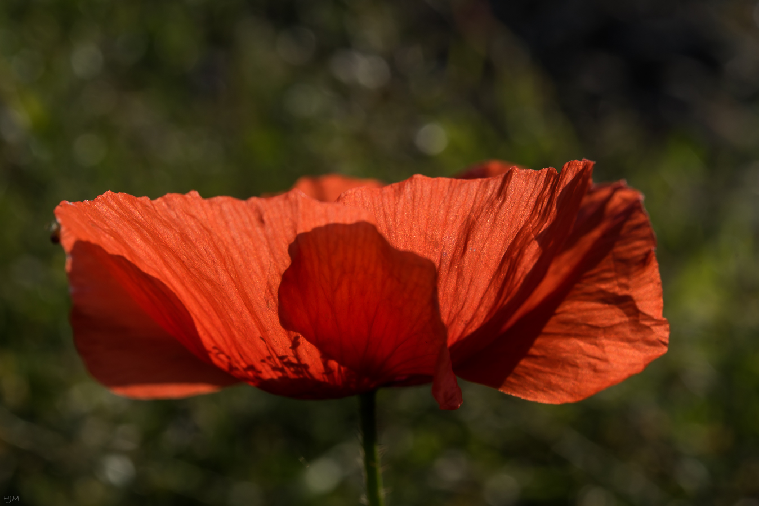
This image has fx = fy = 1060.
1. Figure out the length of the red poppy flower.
7.2 cm.
